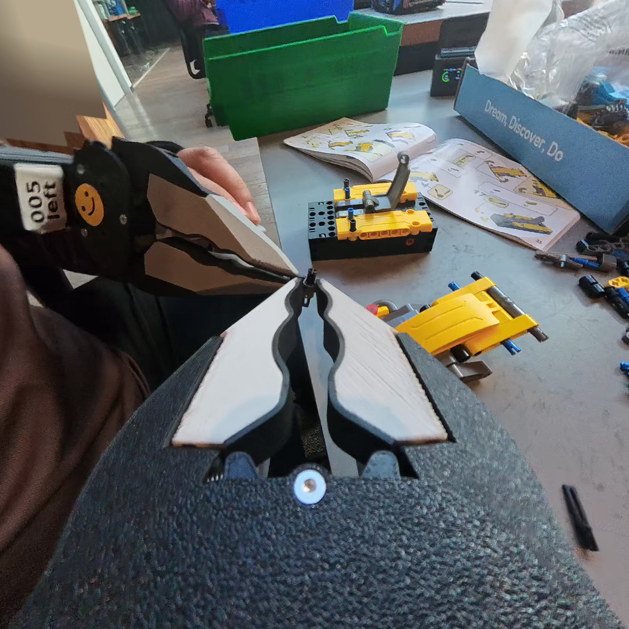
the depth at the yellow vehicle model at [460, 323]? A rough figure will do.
It's 15 cm away.
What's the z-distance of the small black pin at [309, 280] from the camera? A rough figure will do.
The small black pin at [309, 280] sits about 14 cm away.
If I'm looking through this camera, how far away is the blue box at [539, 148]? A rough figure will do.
The blue box at [539, 148] sits about 28 cm away.
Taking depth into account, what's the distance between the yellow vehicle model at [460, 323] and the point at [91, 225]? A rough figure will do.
Estimated: 24 cm.
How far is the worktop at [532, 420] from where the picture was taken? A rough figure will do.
The worktop at [532, 420] sits about 15 cm away.
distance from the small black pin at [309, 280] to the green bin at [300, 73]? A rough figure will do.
41 cm
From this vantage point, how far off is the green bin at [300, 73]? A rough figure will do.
I'd estimate 39 cm.
